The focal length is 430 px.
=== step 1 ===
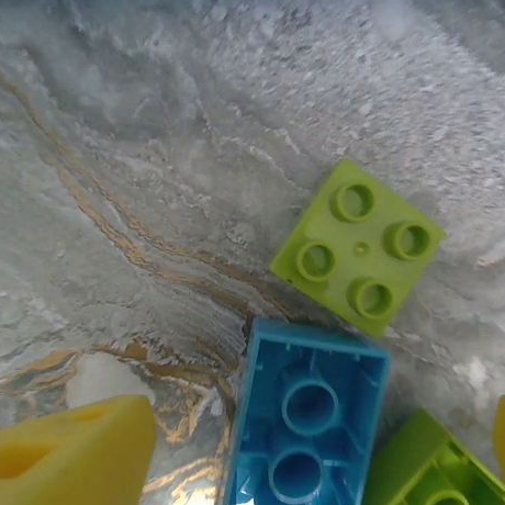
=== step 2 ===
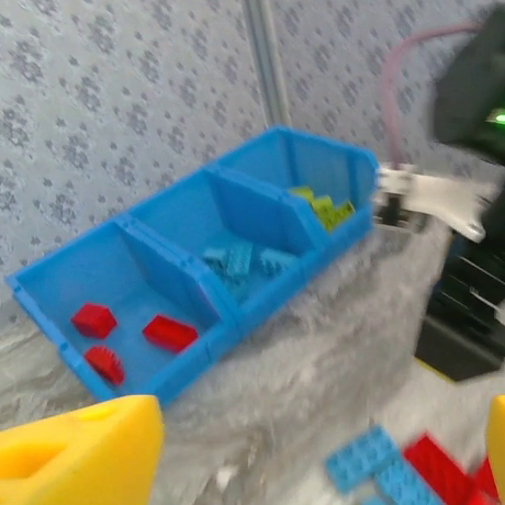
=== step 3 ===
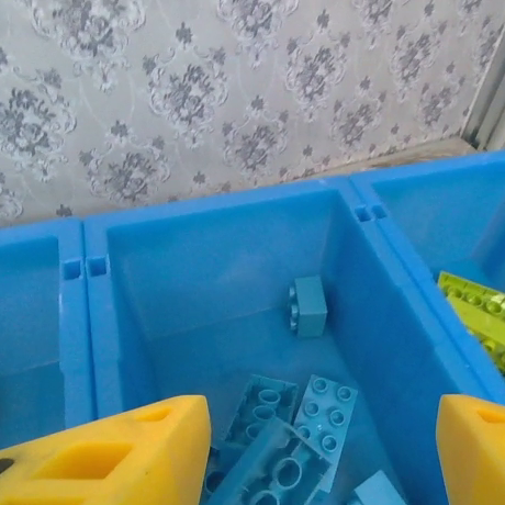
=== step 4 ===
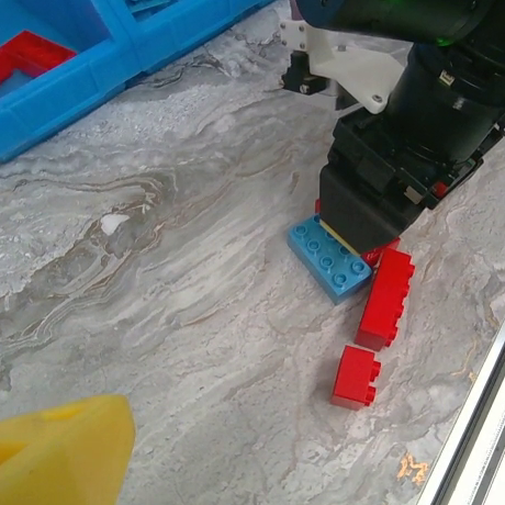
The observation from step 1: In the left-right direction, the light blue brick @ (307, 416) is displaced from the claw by 0.4 centimeters to the left.
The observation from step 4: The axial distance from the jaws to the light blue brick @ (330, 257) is 20.8 centimeters.
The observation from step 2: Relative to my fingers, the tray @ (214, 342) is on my left.
